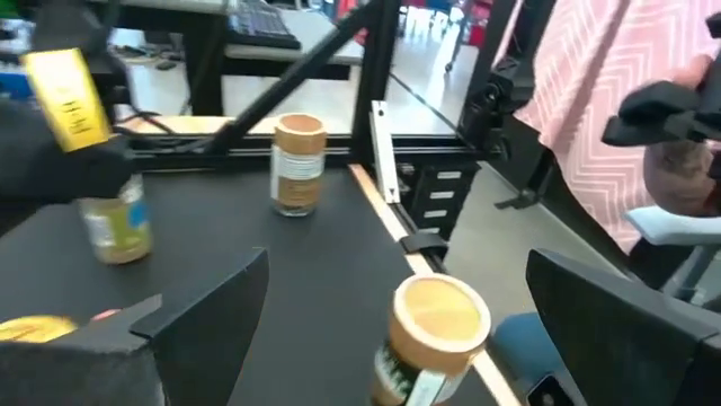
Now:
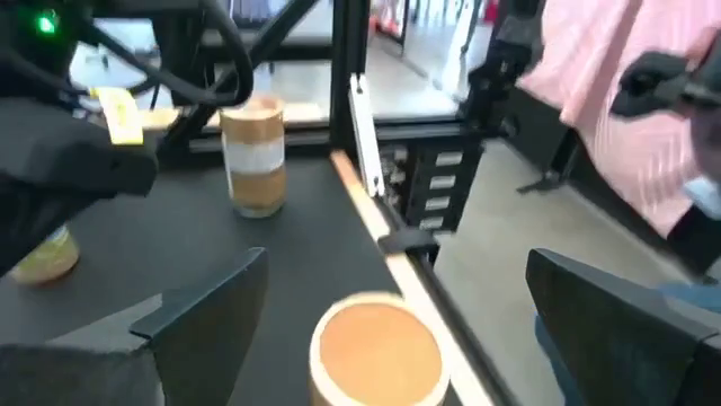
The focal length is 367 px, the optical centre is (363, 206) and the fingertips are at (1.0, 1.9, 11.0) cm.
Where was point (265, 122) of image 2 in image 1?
[312, 136]
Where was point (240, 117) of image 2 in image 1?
[291, 131]
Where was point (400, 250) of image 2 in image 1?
[416, 251]
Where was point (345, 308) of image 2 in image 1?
[409, 286]
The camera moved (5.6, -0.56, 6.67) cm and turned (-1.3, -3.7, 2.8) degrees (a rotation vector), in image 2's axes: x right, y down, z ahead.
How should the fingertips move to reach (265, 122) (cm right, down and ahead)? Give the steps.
Match in image 1: (312, 136)
Lens distortion: small
With the camera's turn undone = (312, 136) rotated by (1.3, 3.7, -2.8) degrees = (332, 130)
Disparity in x = 332 - 265 = 67 px
Pixels from centre = 332 - 363 = -31 px
Depth = (focal length × move right - pixels from centre × move ahead) / disparity = (367 × 5.6 - (-31) × 6.67) / 67 = (2055.2 - (-206.77)) / 67 = 2261.97 / 67 = 33.8 cm
Right of the camera = (x - centre x) × depth / focal length = (265 - 363) × 33.8 / 367 = -9.0 cm
Down from the camera = (y - centre y) × depth / focal length = (122 - 206) × 33.8 / 367 = -7.7 cm
Offset = (right, down, depth) - fingertips = (-9.0, -7.7, 33.8) - (1.0, 1.9, 11.0) = (-10.0, -9.6, 22.8) cm
Is that point where the fingertips would close? no
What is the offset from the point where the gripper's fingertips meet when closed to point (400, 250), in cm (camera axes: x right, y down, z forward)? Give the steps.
Match in image 1: (416, 251)
Lens distortion: small
With the camera's turn undone = (416, 251) rotated by (1.3, 3.7, -2.8) degrees = (442, 240)
Disparity in x = 442 - 400 = 42 px
Pixels from centre = 442 - 363 = 79 px
Depth = (focal length × move right - pixels from centre × move ahead) / disparity = (367 × 5.6 - 79 × 6.67) / 42 = (2055.2 - 526.93) / 42 = 1528.27 / 42 = 36.4 cm
Right of the camera = (x - centre x) × depth / focal length = (400 - 363) × 36.4 / 367 = 3.7 cm
Down from the camera = (y - centre y) × depth / focal length = (250 - 206) × 36.4 / 367 = 4.4 cm
Offset = (right, down, depth) - fingertips = (3.7, 4.4, 36.4) - (1.0, 1.9, 11.0) = (2.7, 2.5, 25.4) cm
Is that point where the fingertips would close? no
